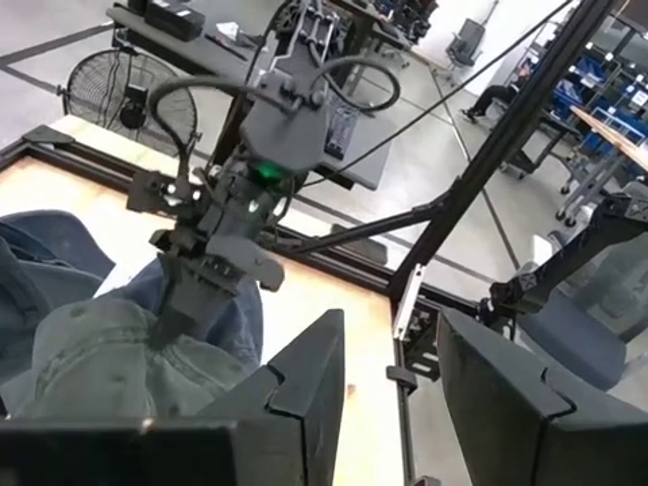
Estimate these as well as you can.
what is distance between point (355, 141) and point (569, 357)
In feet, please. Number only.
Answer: 4.1
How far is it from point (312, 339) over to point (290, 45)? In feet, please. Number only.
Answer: 1.1
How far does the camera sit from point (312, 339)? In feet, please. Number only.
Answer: 0.3
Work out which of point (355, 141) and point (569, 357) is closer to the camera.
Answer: point (355, 141)
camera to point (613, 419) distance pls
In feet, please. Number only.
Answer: 0.2
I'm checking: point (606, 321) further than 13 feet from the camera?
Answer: No.
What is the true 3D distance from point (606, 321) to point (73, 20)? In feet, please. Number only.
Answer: 13.2
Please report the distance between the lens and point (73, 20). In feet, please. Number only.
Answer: 11.0
